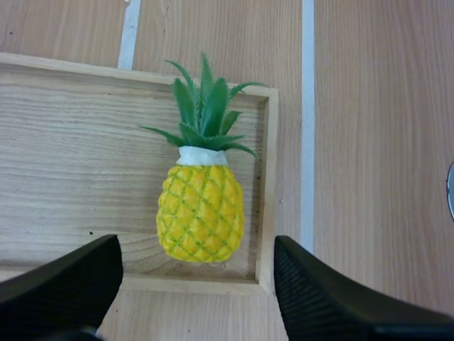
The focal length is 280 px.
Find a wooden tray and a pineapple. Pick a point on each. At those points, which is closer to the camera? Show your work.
Wooden tray: at (82, 173), depth ≈ 20.9 cm
Pineapple: at (201, 214), depth ≈ 15.9 cm
Comparison: 15.9 < 20.9
Closer to the camera: pineapple
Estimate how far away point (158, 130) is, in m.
0.219
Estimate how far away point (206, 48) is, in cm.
24.6
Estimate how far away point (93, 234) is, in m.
0.204
